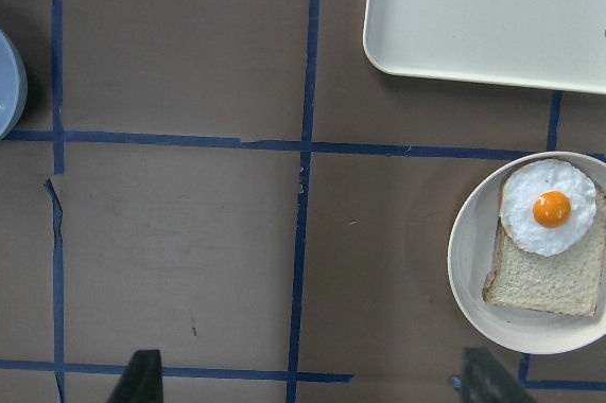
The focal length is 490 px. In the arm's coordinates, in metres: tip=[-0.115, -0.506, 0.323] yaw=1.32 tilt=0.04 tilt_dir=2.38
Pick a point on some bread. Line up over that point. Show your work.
Bread: pixel (559, 283)
Where the gripper would land: (278, 216)
Gap right in the picture ≈ 0.275 m
Gap up in the picture ≈ -0.071 m
Picture right, in the arm's axes = (cos(yaw), sin(yaw)) = (cos(1.32), sin(1.32)) = (0.248, 0.969)
Picture up, in the arm's axes = (-sin(yaw), cos(yaw)) = (-0.969, 0.248)
Move = gap right × picture right + gap up × picture up = 0.275 × (0.248, 0.969) + (-0.071) × (-0.969, 0.248) = (0.137, 0.249) m
New position = tip + move = (-0.115, -0.506) + (0.137, 0.249) = (0.022, -0.257) m
Distance to move = √(0.137² + 0.249²) = 0.284 m
Already lined up (within 0.02 m)? 0.284 ≥ 0.02, so no
